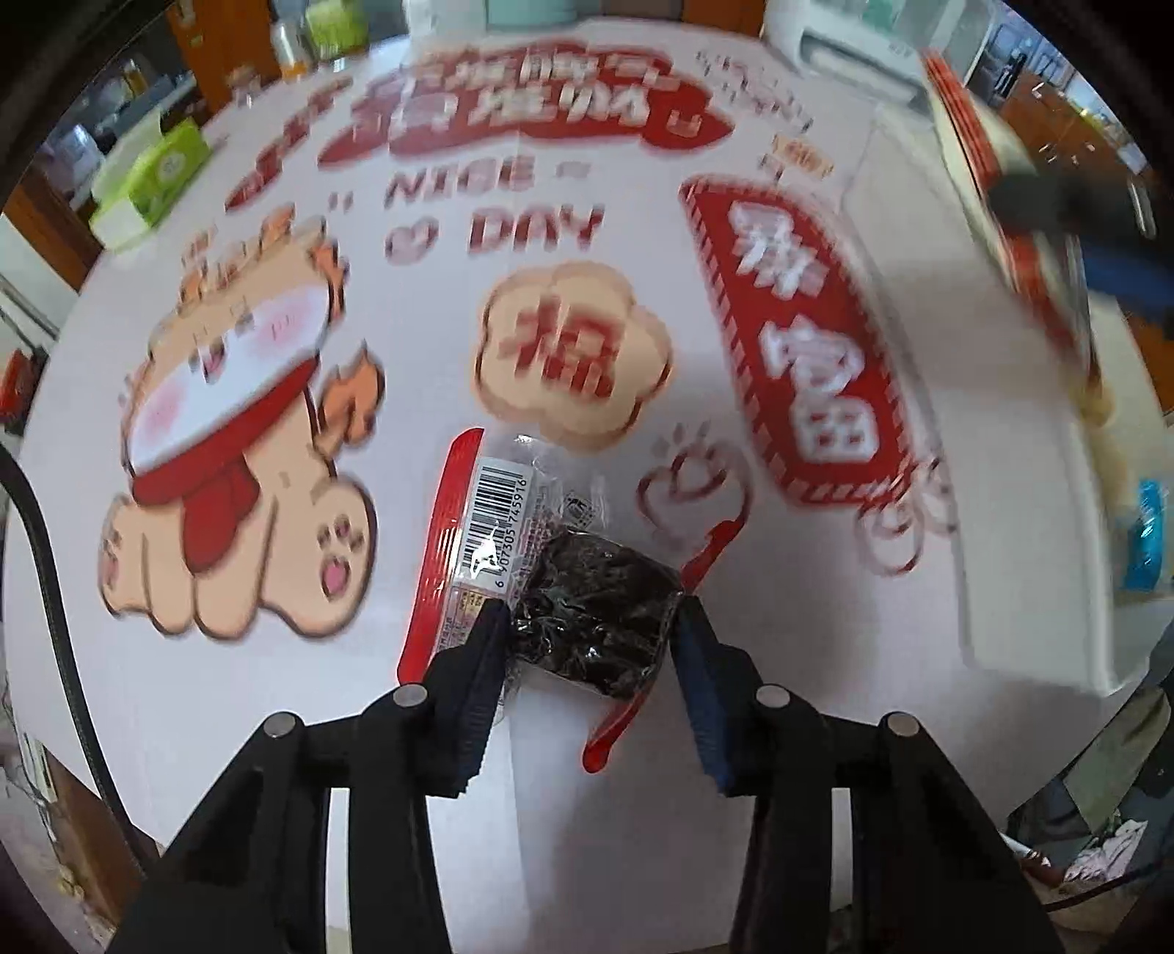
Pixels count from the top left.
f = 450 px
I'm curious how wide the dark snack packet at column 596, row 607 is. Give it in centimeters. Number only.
3.7
